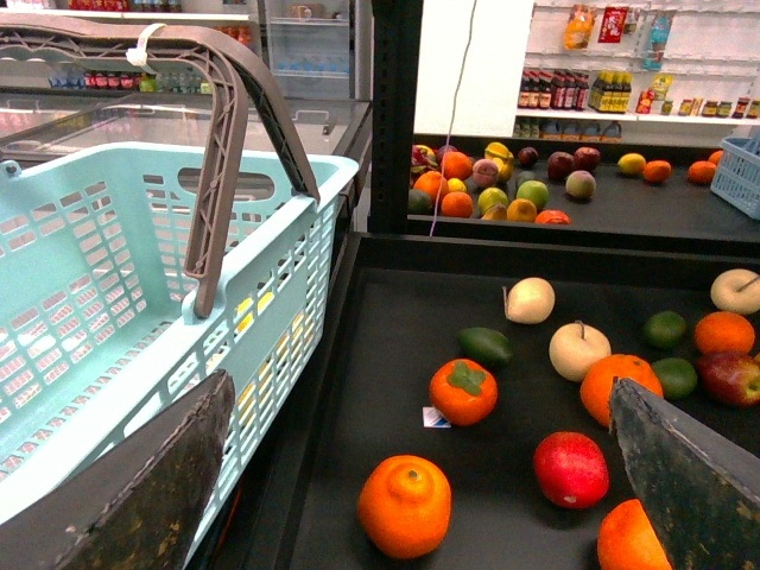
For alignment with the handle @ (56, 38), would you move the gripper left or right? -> left
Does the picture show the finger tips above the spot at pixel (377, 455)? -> yes
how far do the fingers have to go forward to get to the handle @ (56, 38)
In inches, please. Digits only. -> 7.7
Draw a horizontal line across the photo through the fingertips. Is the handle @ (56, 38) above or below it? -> above
